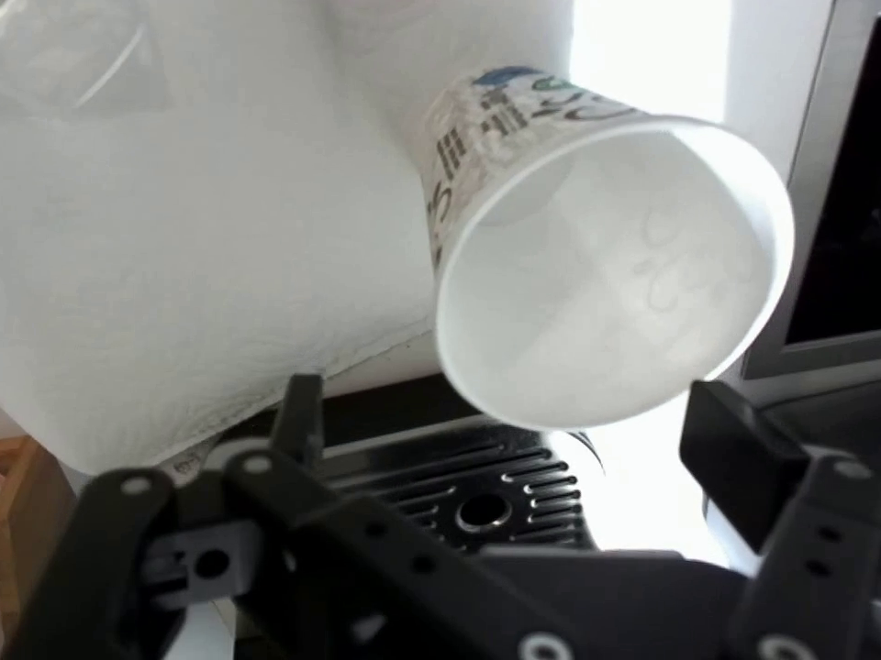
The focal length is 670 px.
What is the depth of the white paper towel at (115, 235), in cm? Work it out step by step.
Physical size: about 14.8 cm
Edges: (69, 119), (196, 439)
Size in the image = sqrt((196 - 69)^2 + (439 - 119)^2) = 344 px
Distance from the camera = focal length * physical size / size in the image = 670 * 14.8 / 344 = 28.8 cm
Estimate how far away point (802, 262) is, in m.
0.301
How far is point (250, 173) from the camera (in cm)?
25.1
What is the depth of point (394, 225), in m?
0.269
